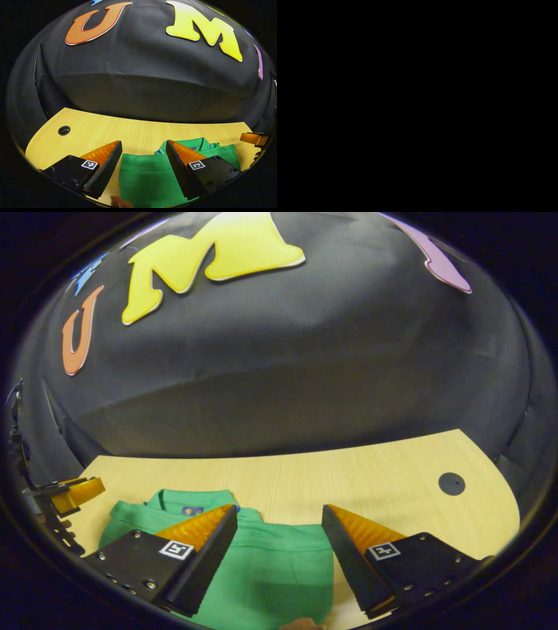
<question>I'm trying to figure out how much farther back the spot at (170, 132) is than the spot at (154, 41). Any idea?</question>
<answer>The gap is 67 millimeters.</answer>
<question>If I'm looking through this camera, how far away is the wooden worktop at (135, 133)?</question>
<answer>Maybe 256 millimeters.</answer>
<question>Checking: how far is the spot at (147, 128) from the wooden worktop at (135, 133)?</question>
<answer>Estimated: 42 millimeters.</answer>
